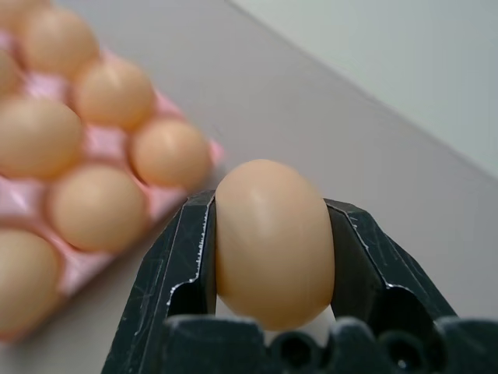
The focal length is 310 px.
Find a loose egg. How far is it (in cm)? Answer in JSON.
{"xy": [271, 242], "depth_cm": 7.4}
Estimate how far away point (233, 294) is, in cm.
7.7
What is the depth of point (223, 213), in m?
0.080
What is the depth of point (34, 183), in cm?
14.3
